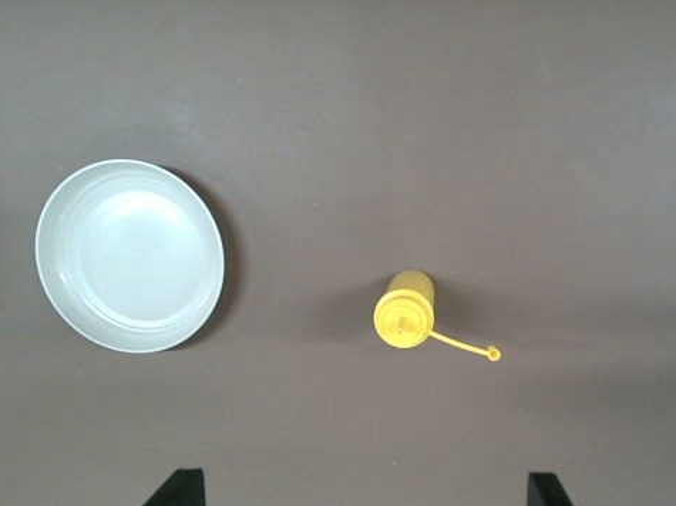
Input: What's the z-distance of the plate near <127, 240> from the camera? A rough figure will do. Reply in plain English.
Output: Along the camera's viewing axis, the plate near <127, 240> is 574 mm out.
Input: Do you know how wide the plate near <127, 240> is? A rough figure will do. Reply in plain English.
Output: The breadth of the plate near <127, 240> is about 194 mm.
